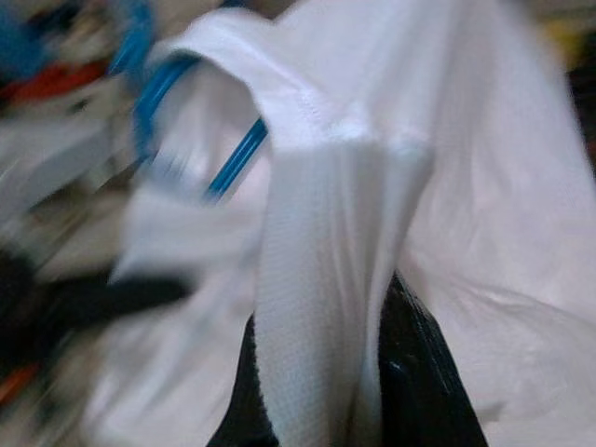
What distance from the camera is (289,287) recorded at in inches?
2.40

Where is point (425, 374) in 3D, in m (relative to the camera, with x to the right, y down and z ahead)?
(0.020, 0.024, 0.059)

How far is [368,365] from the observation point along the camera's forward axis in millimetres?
61

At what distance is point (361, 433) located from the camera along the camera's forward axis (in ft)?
0.202

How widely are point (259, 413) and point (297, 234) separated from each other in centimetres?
2.7

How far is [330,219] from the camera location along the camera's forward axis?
62 millimetres

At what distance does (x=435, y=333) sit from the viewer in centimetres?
6.4

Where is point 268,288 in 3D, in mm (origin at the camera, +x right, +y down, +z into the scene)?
(-5, 11, 62)

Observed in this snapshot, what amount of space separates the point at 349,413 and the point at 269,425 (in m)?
0.015

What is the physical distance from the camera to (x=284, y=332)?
0.059 meters

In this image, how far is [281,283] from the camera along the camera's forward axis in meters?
0.061

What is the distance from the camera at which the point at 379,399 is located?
0.061 m

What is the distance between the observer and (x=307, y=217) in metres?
0.063

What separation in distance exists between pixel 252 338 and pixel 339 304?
0.049 ft

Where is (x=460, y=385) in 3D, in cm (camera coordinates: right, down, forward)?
(2.6, 2.6, 6.1)

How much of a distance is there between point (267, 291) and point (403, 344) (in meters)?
0.023
